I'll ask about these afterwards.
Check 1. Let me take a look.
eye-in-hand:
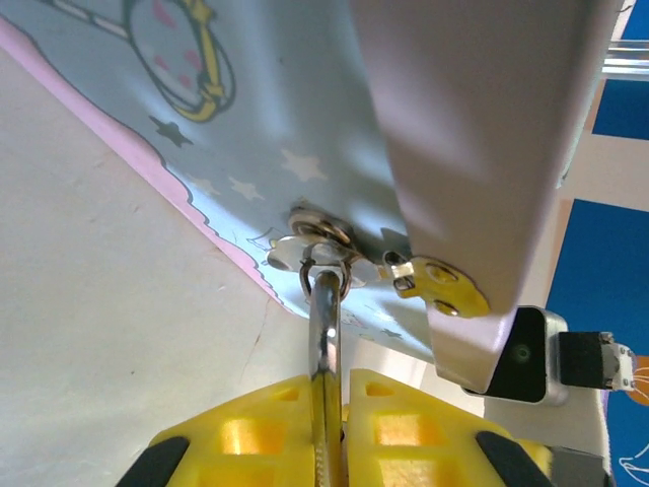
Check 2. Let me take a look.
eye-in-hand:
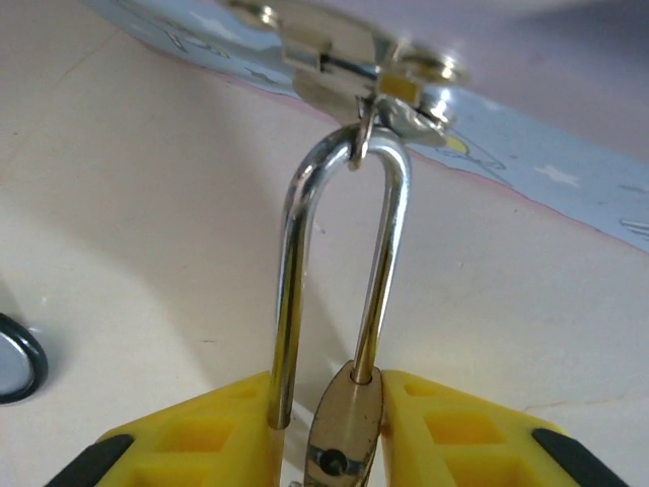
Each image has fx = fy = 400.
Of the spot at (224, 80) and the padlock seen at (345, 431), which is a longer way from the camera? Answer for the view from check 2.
That's the spot at (224, 80).
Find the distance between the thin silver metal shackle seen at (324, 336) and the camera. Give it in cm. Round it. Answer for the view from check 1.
I'd estimate 7 centimeters.
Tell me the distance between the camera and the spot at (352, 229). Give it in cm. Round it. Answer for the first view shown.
I'd estimate 7 centimeters.
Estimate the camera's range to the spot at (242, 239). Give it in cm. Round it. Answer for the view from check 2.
Its depth is about 11 centimeters.
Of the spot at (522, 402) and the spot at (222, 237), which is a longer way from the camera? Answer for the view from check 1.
The more distant is the spot at (522, 402).
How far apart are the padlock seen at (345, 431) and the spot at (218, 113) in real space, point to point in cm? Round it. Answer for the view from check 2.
Just about 8 centimeters.
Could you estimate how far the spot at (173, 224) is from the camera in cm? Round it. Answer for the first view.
Close to 9 centimeters.
